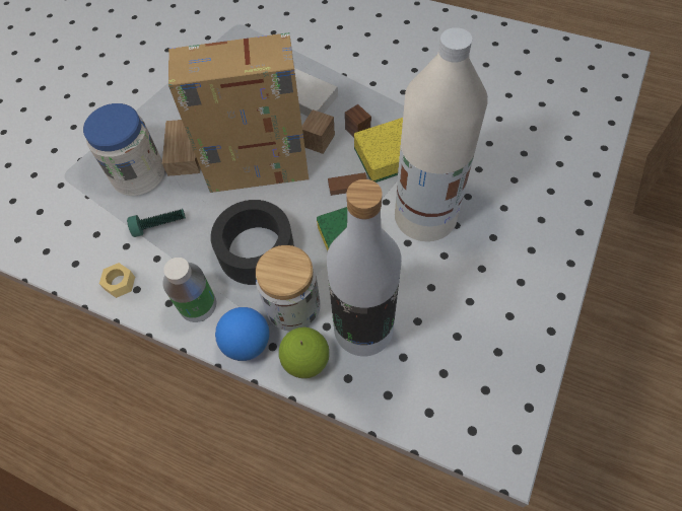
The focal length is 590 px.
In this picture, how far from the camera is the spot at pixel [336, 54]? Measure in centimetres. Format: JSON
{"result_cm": 100.6}
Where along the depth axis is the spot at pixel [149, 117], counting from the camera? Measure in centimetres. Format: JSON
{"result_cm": 95.1}
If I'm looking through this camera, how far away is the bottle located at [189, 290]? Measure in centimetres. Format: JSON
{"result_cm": 70.6}
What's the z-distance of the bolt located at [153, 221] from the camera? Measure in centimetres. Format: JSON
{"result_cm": 82.8}
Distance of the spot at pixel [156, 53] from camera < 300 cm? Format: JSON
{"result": true}
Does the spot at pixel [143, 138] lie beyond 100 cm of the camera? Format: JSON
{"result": false}
